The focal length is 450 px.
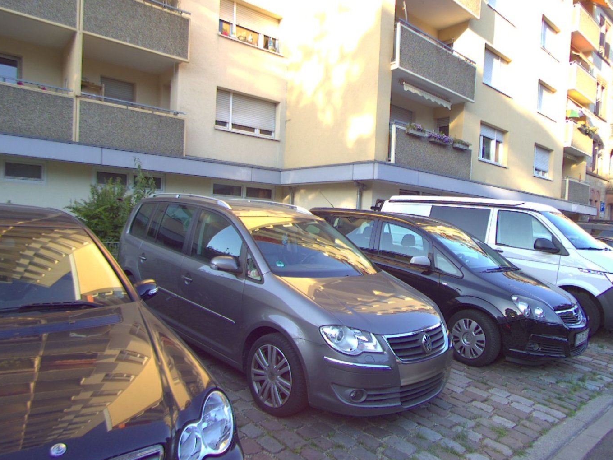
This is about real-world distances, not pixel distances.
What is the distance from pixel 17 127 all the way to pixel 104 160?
1.94 m

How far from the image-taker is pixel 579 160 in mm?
25253

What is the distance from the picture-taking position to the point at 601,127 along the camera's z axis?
26.9m

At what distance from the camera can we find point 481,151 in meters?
16.7

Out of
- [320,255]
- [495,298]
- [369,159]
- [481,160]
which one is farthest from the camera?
[481,160]

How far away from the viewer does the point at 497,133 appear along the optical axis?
58.9 ft

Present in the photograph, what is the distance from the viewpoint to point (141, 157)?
38.2 ft

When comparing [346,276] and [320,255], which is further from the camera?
[320,255]

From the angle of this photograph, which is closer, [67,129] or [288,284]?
[288,284]

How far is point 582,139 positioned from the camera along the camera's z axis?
23215mm

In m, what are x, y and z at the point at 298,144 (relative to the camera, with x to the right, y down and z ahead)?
(-0.26, -2.72, 14.87)

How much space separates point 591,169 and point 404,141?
1832cm

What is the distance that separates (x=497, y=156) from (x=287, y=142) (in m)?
8.67

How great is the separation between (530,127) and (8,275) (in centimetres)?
2070

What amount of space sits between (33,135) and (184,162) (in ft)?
12.1

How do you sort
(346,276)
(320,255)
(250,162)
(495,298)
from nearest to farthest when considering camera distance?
(346,276), (320,255), (495,298), (250,162)

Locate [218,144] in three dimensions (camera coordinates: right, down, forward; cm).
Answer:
(-272, -253, 1381)

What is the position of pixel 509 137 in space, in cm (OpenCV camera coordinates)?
(818, -361, 1841)

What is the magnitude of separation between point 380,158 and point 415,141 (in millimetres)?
2233

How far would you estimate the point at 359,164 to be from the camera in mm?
12091

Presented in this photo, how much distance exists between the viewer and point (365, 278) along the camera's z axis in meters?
4.03

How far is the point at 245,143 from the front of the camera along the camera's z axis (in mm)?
14414

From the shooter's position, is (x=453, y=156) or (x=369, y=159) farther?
(x=453, y=156)
